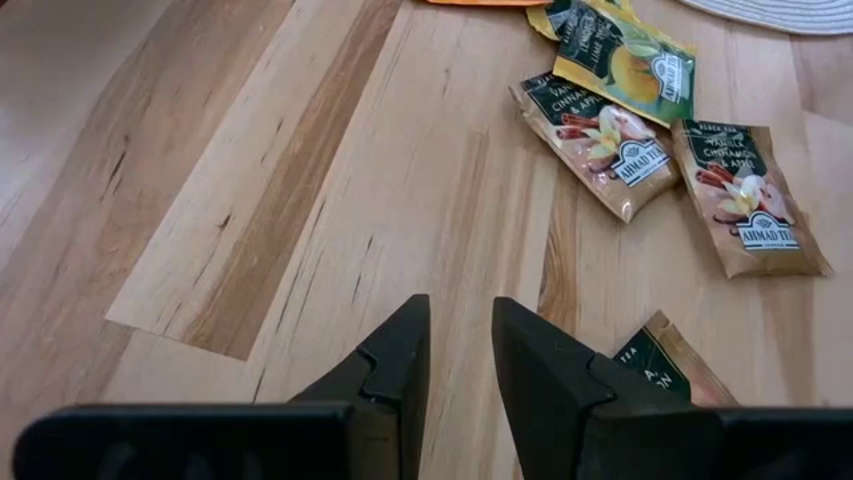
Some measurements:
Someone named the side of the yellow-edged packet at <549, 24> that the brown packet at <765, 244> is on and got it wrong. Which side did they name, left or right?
Left
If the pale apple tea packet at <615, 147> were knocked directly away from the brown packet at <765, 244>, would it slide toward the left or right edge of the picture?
Left
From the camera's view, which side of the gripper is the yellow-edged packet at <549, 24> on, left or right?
Right
